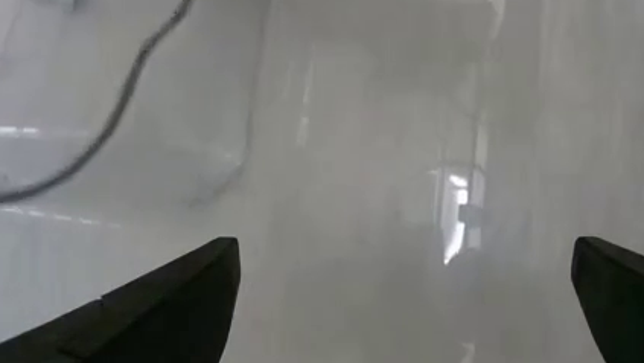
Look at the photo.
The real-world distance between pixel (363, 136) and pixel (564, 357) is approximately 12 cm.
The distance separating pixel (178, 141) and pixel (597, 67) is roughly 18 cm.
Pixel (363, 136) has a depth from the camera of 21 cm.
